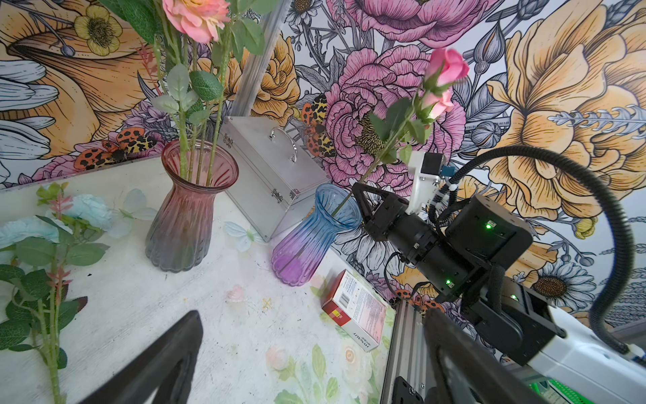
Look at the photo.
Operator: Could you estimate how far the spot at (557, 148) is from the camera in millimeters?
Robot: Roughly 438 mm.
Operator: From where this photo was taken, how far away is the spot at (407, 22) in millimeters?
Robot: Roughly 473 mm.
Operator: What's the range from the camera to the spot at (299, 50) in millimeters?
Robot: Depth: 592 mm.
Operator: Find the depth of the spot at (268, 53). In millimeters, please.
Robot: 622 mm from the camera.
Operator: What depth does the camera see the spot at (264, 129) at in millimeters?
Robot: About 593 mm from the camera.
Operator: Between the spot at (327, 73) and the spot at (569, 197), what's the distance in millimeters?
Robot: ~578 mm
Operator: What's the camera depth reading for the spot at (569, 197) in millimeters?
Robot: 454 mm, roughly.
Operator: Can you measure the spot at (557, 148) to the spot at (299, 50) in millimeters?
Robot: About 598 mm.
